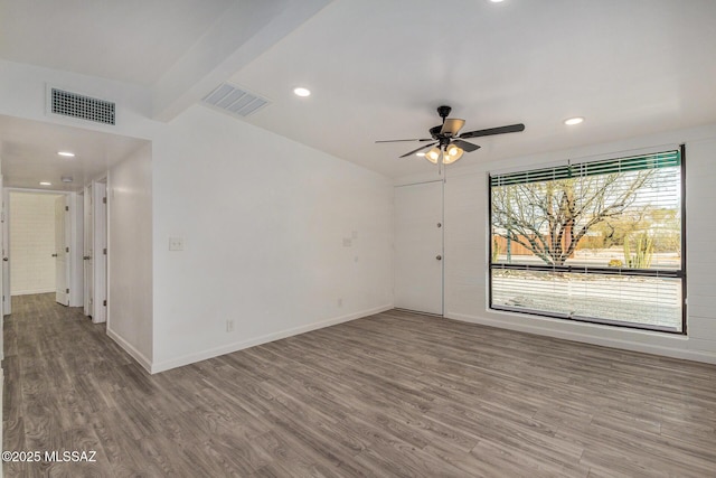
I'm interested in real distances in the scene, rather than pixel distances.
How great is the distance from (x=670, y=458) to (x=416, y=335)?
2.77m

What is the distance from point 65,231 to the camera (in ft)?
21.0

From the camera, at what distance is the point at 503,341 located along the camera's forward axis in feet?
14.1

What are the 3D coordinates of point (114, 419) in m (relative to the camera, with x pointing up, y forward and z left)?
(-1.33, 2.53, 1.79)

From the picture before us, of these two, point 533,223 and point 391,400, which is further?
point 533,223

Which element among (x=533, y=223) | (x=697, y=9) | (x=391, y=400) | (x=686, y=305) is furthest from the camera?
(x=533, y=223)

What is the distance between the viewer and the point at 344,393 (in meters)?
2.93

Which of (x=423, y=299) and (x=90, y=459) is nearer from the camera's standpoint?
(x=90, y=459)

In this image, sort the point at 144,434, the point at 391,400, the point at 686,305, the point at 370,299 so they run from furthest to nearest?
1. the point at 370,299
2. the point at 686,305
3. the point at 391,400
4. the point at 144,434

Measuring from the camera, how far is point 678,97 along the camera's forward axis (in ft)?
9.79

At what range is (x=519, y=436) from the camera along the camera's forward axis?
231 cm

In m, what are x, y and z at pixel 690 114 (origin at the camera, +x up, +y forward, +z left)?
(1.20, 3.32, -3.23)

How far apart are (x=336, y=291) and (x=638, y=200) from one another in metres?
4.00

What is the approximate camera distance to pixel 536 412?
261 cm

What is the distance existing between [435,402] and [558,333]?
262 centimetres

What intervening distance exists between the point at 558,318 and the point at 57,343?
6.35 metres

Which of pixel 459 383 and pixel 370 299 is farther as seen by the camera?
pixel 370 299

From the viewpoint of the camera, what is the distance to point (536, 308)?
4816 mm

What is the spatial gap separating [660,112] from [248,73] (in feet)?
12.6

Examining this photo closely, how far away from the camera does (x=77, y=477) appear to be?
76.8 inches

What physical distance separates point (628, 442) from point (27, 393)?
4.59 metres

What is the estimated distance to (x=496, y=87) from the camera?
114 inches

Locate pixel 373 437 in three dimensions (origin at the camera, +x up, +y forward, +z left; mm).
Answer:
(-1334, 2311, -102)
